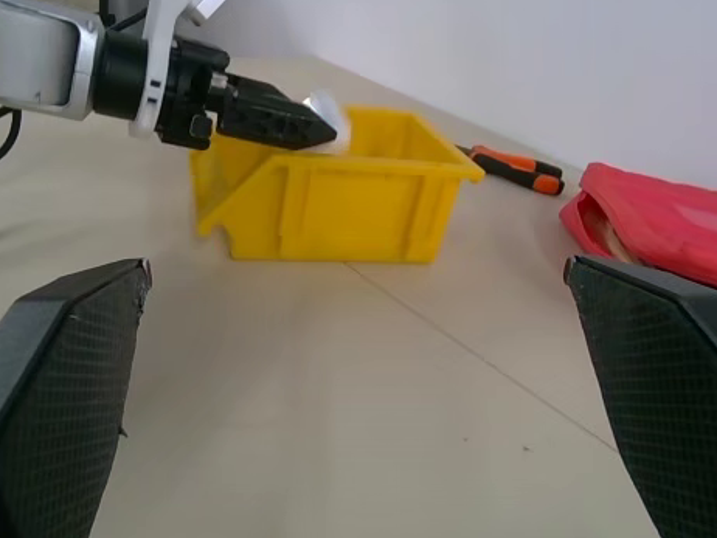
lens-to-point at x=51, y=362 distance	6.4 cm
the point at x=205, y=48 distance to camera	32.9 cm
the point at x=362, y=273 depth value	42.8 cm
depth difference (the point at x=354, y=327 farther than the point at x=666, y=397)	29.4 cm
